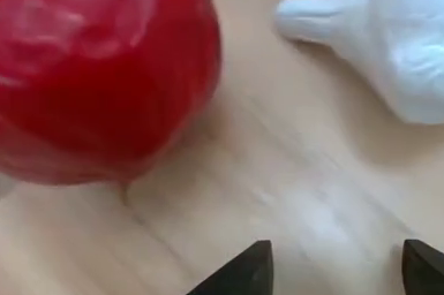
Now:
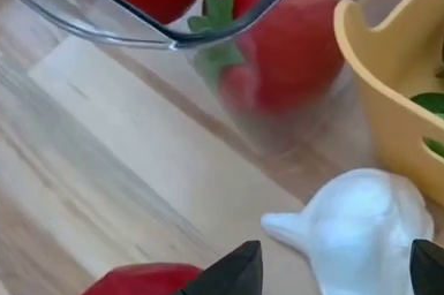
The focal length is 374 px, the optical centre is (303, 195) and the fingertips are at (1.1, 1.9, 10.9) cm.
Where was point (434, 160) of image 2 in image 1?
out of view
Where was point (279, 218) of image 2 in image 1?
[305, 2]
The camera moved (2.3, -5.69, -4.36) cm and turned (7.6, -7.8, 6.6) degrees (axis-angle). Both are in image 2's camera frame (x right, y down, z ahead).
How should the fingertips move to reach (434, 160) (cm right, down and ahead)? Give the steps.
Match in image 1: out of view, so can't triangulate
Estimated depth ≈ 12.6 cm
Right of the camera = (x - centre x) · depth / focal length = (434 - 303) · 12.6 / 374 = 4.4 cm
Down from the camera = (y - centre y) · depth / focal length = (160 - 195) · 12.6 / 374 = -1.2 cm
From the fingertips = (right, down, depth) - fingertips = (4.4, -1.2, 12.6) - (1.1, 1.9, 10.9) = (3.3, -3.1, 1.7) cm
Between the fingers? no
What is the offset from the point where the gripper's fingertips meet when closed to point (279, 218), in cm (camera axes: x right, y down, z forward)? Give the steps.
Match in image 1: (305, 2)
Lens distortion: small
Without the rotation = (305, 2) rotated by (-7.6, 7.8, -6.6) degrees = (336, 58)
Shift in y = 58 - 218 = -160 px
Pixels from centre = 58 - 195 = -137 px
Depth = (focal length · move down - pixels from centre · move ahead) / shift = (374 · (-5.69) - (-137) · (-4.36)) / (-160) = (-2128.06 - 597.32) / (-160) = -2725.38 / (-160) = 17.0 cm
Right of the camera = (x - centre x) · depth / focal length = (279 - 303) · 17.0 / 374 = -1.1 cm
Down from the camera = (y - centre y) · depth / focal length = (218 - 195) · 17.0 / 374 = 1.0 cm
From the fingertips = (right, down, depth) - fingertips = (-1.1, 1.0, 17.0) - (1.1, 1.9, 10.9) = (-2.2, -0.9, 6.1) cm
Between the fingers? no
